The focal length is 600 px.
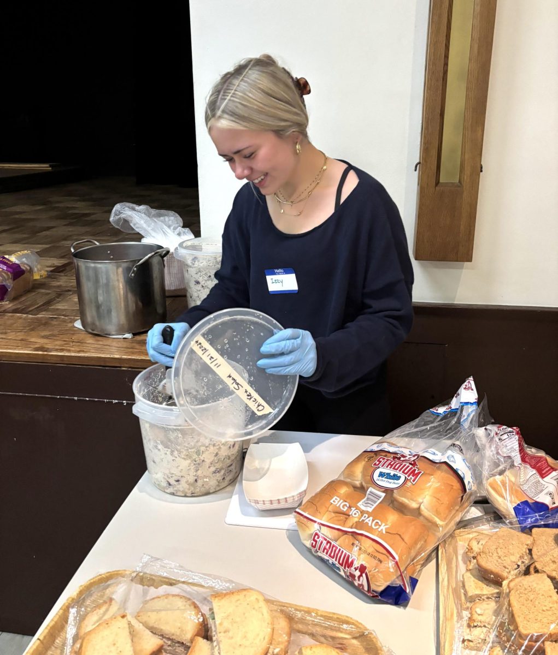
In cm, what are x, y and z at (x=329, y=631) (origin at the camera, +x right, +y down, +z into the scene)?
(6, 37, 72)

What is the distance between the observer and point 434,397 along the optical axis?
198 cm

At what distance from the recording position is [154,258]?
5.28 ft

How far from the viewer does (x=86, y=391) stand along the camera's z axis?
157cm

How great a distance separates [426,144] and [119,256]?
92 centimetres

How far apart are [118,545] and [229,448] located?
0.24 m

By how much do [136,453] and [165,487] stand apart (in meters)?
0.61

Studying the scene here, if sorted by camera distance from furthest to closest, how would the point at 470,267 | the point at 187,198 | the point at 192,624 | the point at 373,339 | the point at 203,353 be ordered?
the point at 187,198
the point at 470,267
the point at 373,339
the point at 203,353
the point at 192,624

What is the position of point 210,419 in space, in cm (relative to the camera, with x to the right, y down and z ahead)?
(-11, 15, 94)

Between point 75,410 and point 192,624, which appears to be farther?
point 75,410

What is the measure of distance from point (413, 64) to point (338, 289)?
32.5 inches

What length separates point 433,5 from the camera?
154cm

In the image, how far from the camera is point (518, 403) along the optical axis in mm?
1957

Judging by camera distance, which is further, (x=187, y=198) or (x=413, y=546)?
(x=187, y=198)

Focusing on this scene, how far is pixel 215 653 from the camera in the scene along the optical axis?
68 centimetres

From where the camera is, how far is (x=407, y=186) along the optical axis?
70.7 inches

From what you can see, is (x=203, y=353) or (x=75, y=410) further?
(x=75, y=410)

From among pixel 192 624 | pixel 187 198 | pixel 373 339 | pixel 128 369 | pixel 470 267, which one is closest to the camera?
pixel 192 624

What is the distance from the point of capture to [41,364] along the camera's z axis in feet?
5.11

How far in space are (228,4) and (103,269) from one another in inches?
33.6

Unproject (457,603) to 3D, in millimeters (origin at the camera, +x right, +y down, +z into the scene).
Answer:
(234, 363, 784)

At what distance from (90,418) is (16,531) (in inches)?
18.4

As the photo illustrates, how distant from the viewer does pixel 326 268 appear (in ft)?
4.13
